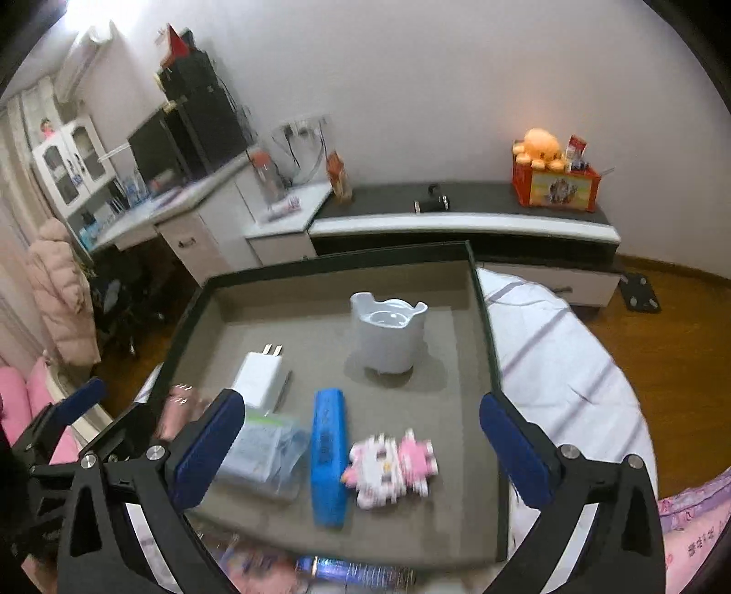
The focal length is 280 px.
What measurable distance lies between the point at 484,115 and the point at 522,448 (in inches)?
46.13

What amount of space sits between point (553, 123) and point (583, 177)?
273 millimetres

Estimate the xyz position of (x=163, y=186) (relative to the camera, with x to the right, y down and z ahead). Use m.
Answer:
(-1.169, -0.757, 1.249)

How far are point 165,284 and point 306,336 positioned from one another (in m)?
2.32

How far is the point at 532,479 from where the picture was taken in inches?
2.40

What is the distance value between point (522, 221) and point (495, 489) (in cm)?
89.6

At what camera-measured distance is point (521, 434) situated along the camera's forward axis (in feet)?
0.24

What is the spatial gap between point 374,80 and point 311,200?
1.926ft

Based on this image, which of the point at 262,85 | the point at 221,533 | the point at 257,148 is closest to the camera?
the point at 221,533

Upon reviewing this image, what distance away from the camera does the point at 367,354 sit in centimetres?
21.4

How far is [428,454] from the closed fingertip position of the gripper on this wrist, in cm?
6.9

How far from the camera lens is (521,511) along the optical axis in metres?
0.13

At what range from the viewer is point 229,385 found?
0.25 metres

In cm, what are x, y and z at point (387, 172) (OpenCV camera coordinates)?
(12.0, -61.6, 112.1)

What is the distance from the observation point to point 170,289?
1.89 meters

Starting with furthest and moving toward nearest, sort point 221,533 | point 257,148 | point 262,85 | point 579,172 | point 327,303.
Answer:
point 257,148 > point 262,85 > point 579,172 > point 327,303 > point 221,533

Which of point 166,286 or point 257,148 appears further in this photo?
point 166,286

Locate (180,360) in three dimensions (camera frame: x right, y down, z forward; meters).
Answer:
(-0.181, 0.047, 0.239)

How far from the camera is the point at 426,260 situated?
0.791ft

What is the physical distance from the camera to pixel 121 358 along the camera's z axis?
149.8 centimetres

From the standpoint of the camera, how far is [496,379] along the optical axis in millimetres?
144

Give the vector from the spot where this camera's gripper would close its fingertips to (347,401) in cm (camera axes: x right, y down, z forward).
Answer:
(-1.1, 3.3, 8.6)

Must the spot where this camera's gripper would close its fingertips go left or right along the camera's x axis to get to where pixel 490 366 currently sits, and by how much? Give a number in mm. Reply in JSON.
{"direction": "right", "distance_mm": 80}

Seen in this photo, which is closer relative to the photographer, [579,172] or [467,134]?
[579,172]

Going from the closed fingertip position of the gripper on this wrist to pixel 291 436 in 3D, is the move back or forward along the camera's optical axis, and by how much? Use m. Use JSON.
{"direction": "forward", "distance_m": 0.046}

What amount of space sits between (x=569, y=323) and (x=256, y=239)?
1136mm

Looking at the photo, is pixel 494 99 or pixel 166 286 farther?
pixel 166 286
